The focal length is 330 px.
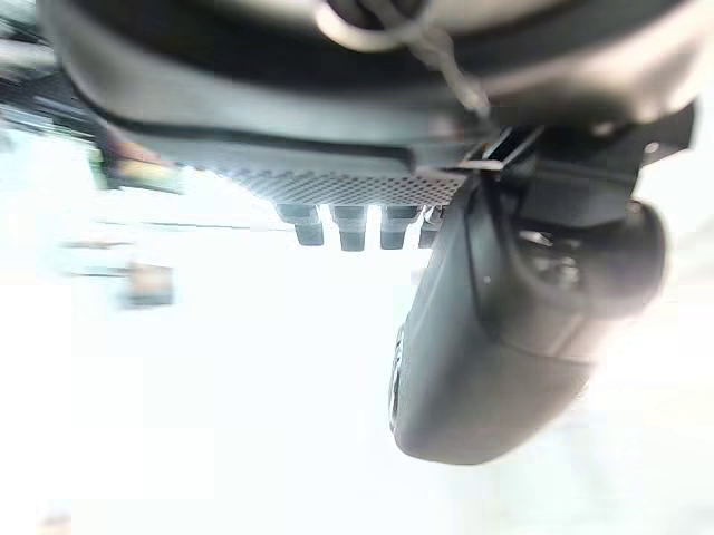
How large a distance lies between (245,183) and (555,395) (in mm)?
73

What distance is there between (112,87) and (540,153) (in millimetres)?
59

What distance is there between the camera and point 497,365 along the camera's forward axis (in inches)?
2.24

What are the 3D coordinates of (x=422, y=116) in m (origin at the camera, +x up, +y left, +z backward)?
(0.023, -0.007, -0.045)

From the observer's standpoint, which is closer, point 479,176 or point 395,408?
point 479,176

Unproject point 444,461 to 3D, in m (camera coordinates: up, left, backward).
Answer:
(-0.049, -0.020, -0.092)

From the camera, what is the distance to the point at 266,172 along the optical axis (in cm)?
6.4

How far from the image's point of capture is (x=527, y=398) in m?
0.06

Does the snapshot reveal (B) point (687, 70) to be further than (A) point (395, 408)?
No

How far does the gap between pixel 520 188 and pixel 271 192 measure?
5.3 centimetres

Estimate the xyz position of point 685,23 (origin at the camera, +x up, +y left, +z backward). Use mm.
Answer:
(29, -35, -36)

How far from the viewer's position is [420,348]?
0.247ft

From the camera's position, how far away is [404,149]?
0.05 metres

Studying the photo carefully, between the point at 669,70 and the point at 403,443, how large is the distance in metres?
0.10

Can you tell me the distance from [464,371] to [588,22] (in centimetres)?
5.3

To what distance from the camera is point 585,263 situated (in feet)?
0.15

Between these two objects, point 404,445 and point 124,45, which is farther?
point 404,445

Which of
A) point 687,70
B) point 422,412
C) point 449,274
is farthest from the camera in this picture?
point 422,412

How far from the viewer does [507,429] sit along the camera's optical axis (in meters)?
0.07

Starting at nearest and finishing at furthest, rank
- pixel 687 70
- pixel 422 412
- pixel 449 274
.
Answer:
pixel 687 70
pixel 449 274
pixel 422 412

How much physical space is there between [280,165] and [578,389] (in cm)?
6.6

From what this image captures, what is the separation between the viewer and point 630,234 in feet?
0.16

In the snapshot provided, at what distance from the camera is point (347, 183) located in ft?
0.23
